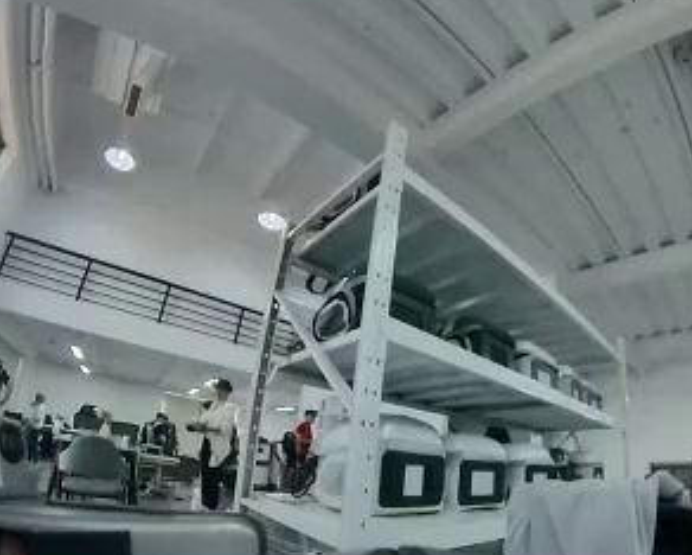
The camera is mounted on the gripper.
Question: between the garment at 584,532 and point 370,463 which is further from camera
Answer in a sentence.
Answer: Point 370,463, it's more distant.

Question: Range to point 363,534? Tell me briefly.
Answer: 0.516 m, roughly.

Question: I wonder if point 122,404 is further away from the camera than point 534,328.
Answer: yes

